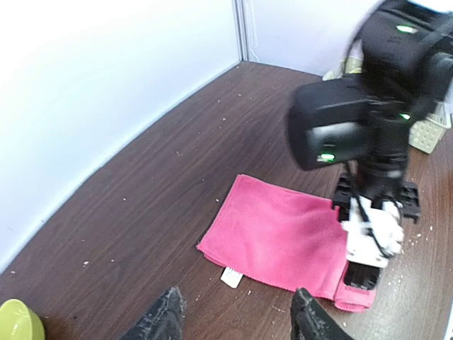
**Distance the end effector must still advance to draw even with the small white label @ (231, 278)?**
15 centimetres

**From fingertips to the pink towel @ (280, 236), what's the distance?**
24 centimetres

